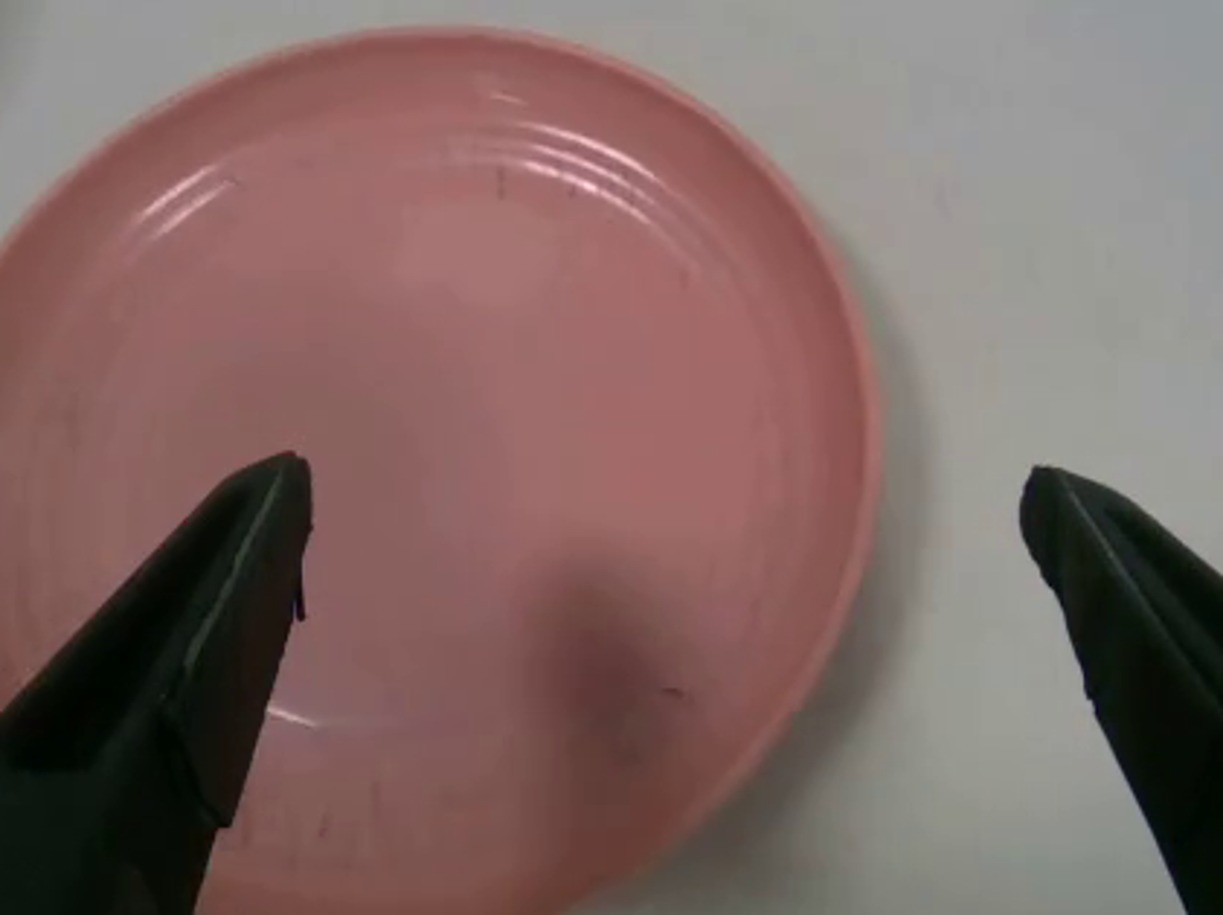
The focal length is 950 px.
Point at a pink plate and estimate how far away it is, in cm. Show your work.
Pixel: (437, 265)
Edge pixels: (37, 209), (766, 748)
Apparent size = √((766 - 37)² + (748 - 209)²) = 907 px
Actual size ≈ 18.0 cm
Distance = focal length × actual size / apparent size = 950 × 18.0 / 907 = 18.9 cm
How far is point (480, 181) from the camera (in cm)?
21.5
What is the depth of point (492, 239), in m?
0.21
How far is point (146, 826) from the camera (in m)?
0.08
